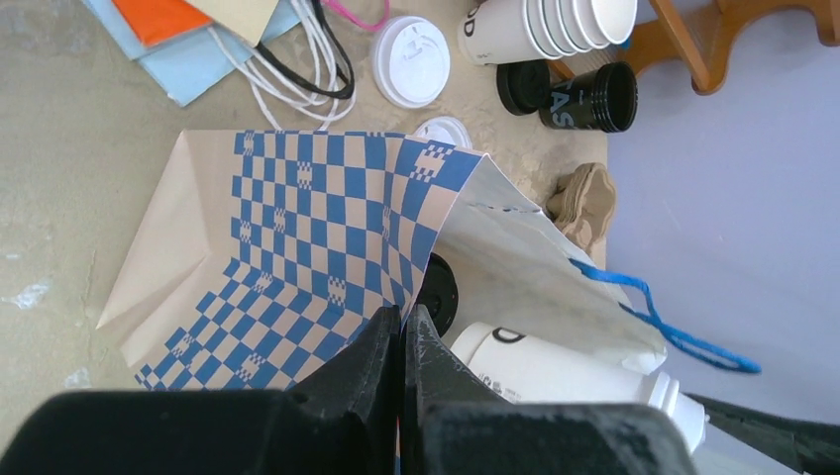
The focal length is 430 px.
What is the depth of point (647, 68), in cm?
73.0
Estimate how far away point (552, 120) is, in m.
0.600
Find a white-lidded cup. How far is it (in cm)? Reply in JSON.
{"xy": [535, 371], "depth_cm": 23.0}
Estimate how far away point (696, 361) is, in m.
0.744
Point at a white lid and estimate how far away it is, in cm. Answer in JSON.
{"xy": [409, 54], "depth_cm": 42.6}
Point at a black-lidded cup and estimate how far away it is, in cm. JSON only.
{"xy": [593, 101], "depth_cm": 53.6}
